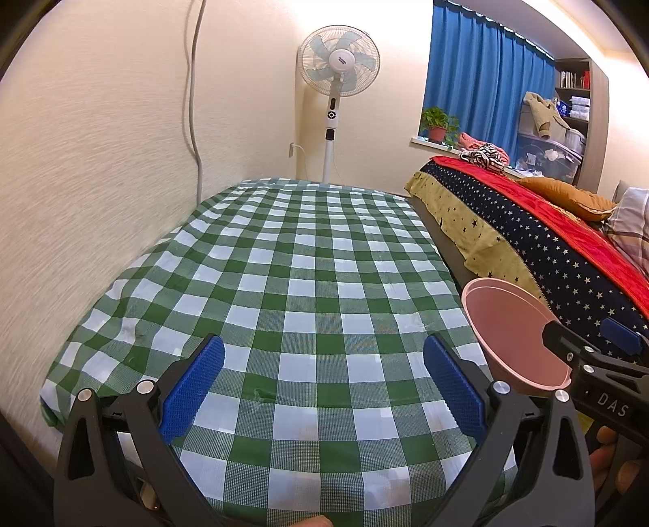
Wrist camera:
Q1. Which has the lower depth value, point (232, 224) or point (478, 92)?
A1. point (232, 224)

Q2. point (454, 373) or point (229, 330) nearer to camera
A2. point (454, 373)

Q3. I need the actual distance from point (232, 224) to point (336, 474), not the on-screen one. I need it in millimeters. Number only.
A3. 395

